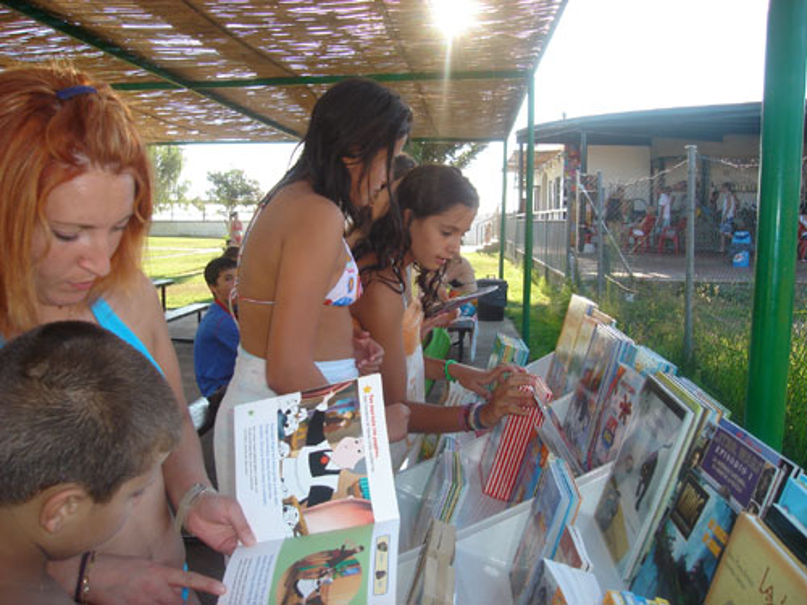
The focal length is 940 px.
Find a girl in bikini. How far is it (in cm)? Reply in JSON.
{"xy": [312, 257], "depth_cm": 173.8}
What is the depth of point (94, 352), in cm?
123.3
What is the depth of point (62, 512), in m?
1.22
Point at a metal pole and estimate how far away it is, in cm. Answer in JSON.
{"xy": [528, 208], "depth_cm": 490.7}
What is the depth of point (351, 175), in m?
1.90
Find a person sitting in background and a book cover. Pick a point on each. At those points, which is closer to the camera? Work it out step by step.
Person sitting in background: pixel (217, 333), depth ≈ 358.2 cm
Book cover: pixel (643, 475), depth ≈ 162.0 cm
Comparison: 162.0 < 358.2
Answer: book cover
